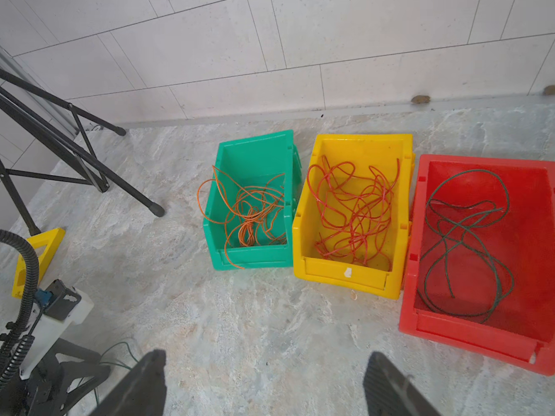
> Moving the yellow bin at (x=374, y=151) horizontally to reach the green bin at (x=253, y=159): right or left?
left
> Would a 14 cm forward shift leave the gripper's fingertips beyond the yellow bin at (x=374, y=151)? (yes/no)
no
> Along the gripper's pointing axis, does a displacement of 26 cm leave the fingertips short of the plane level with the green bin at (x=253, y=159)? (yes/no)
yes
